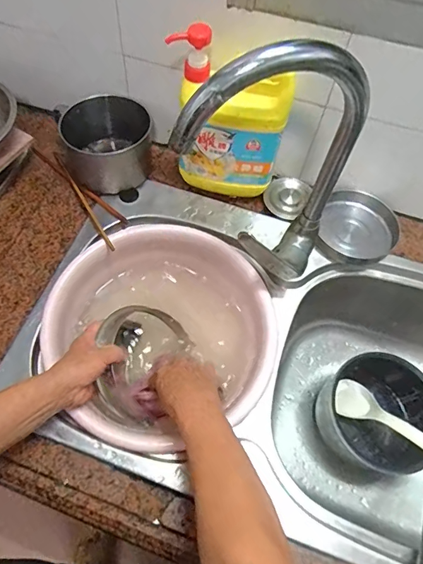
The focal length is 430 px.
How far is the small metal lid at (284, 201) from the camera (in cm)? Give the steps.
Endpoints: (296, 178), (274, 215)
Actual size ≈ 7.2 cm
Size in the image = √((296 - 274)² + (215 - 178)²) = 43 px
Depth = focal length · actual size / size in the image = 430 · 7.2 / 43 = 72.0 cm
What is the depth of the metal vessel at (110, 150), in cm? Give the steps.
Endpoints: (105, 94), (105, 194)
Actual size ≈ 16.2 cm
Size in the image = 194 - 94 = 100 px
Depth = focal length · actual size / size in the image = 430 · 16.2 / 100 = 69.7 cm
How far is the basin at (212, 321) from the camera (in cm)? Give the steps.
Endpoints: (38, 338), (278, 338)
Actual size ≈ 35.6 cm
Size in the image = 278 - 38 = 240 px
Depth = focal length · actual size / size in the image = 430 · 35.6 / 240 = 63.8 cm
